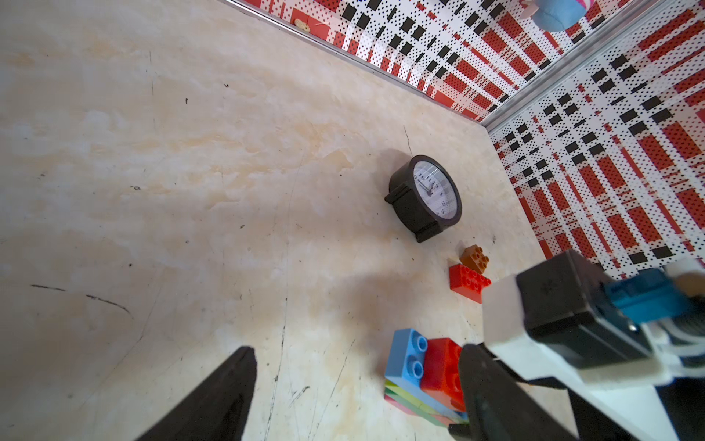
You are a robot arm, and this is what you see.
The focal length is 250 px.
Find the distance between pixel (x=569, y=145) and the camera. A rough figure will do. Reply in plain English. In this image, the depth of pixel (x=569, y=145) is roughly 60 centimetres.
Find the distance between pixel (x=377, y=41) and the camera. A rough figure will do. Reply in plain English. In this image, the depth of pixel (x=377, y=41) is roughly 49 centimetres.
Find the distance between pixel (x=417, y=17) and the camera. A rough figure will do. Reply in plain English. In this image, the depth of pixel (x=417, y=17) is roughly 46 centimetres.
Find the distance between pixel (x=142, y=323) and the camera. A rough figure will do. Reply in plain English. In this image, the depth of pixel (x=142, y=323) is roughly 16 centimetres.
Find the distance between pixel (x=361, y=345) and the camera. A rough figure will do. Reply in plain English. In this image, the depth of pixel (x=361, y=345) is roughly 24 centimetres.
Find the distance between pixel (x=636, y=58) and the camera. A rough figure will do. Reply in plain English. In this image, the depth of pixel (x=636, y=58) is roughly 51 centimetres.
